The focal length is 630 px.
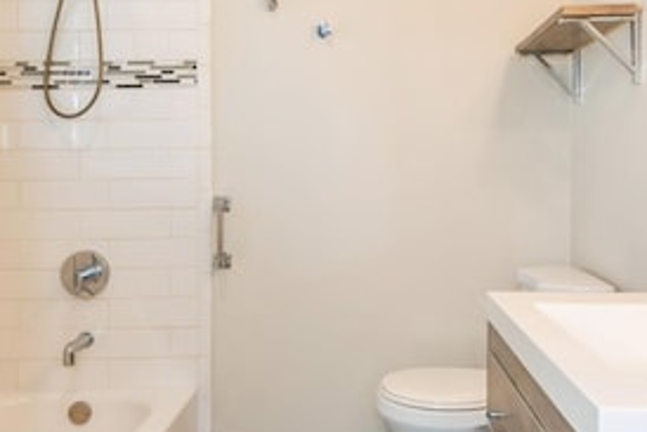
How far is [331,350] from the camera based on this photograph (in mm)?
2463

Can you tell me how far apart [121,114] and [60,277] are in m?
0.67

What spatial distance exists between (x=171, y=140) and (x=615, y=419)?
6.68 feet

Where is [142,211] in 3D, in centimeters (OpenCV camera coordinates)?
(-69, -3, 247)

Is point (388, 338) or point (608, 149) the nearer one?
point (608, 149)

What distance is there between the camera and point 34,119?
2462 millimetres

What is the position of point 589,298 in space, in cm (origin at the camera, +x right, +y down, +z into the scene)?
(56, 17, 129)

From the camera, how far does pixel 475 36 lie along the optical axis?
2.34 m

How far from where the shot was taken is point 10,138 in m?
2.47

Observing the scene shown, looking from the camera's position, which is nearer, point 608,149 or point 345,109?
point 608,149

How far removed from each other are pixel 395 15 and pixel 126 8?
40.6 inches

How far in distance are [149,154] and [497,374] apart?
164 centimetres

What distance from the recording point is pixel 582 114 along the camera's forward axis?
220cm

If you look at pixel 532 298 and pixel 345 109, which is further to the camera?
pixel 345 109

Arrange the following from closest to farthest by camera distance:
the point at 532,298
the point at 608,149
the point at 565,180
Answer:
1. the point at 532,298
2. the point at 608,149
3. the point at 565,180

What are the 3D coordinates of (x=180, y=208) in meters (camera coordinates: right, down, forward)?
(-0.54, -0.04, 2.46)

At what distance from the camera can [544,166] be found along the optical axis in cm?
235

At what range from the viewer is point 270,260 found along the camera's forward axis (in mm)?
2460

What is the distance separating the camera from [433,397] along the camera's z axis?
1.96m

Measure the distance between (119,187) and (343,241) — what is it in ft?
2.92

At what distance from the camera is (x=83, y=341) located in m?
2.45

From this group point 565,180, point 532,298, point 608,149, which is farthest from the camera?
point 565,180

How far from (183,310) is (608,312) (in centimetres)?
166
